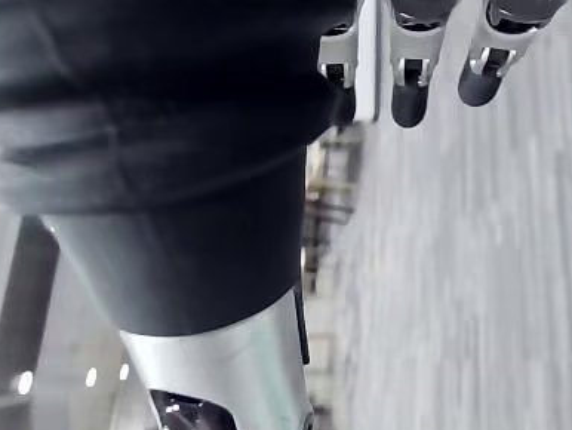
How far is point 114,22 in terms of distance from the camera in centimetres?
4.5

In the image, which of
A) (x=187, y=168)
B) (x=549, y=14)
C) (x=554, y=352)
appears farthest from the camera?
(x=554, y=352)

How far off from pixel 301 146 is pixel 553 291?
1248 mm

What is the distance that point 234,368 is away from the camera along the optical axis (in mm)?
66

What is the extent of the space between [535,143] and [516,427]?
2.664ft

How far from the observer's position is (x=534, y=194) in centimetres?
118.1

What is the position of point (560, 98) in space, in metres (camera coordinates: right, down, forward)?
(0.700, -0.297, 1.084)

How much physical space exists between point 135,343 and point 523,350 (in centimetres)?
138.2

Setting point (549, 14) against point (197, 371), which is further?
point (549, 14)

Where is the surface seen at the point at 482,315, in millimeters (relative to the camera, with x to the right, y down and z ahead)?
(654, 334, 1439)

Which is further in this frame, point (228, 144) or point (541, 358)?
point (541, 358)

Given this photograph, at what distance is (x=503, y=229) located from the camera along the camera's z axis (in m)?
1.327

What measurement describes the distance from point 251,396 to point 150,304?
22 mm

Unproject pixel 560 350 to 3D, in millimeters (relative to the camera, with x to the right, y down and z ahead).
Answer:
(681, 337, 1051)

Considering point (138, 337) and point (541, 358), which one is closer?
point (138, 337)

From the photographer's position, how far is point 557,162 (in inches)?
42.89

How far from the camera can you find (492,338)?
136.7 cm

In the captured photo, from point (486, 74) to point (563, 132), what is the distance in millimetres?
1096

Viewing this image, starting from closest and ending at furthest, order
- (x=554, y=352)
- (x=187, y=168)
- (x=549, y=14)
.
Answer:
(x=187, y=168) → (x=549, y=14) → (x=554, y=352)

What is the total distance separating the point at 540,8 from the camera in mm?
121

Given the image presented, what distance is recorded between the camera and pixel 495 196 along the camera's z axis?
4.508 ft

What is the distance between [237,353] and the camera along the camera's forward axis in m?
0.065
